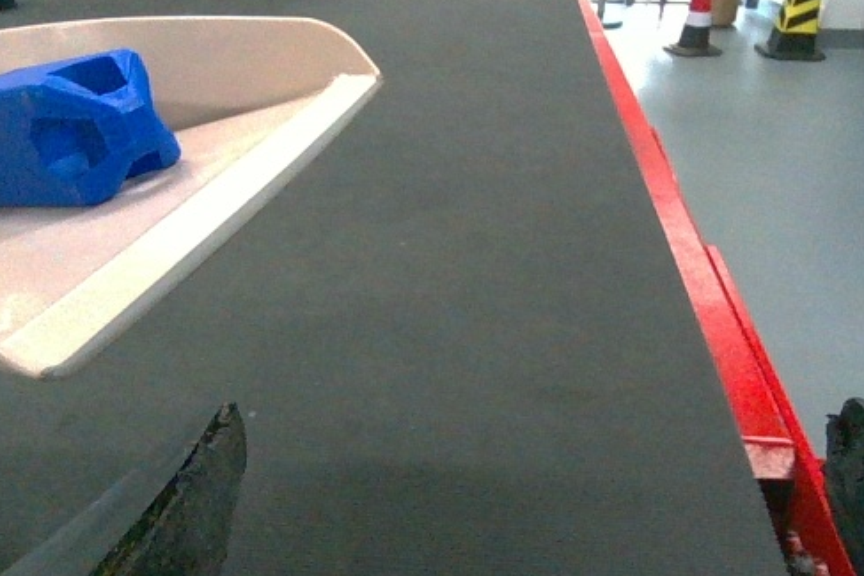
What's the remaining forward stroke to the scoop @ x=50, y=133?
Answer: 177 mm
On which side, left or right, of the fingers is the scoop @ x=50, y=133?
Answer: left
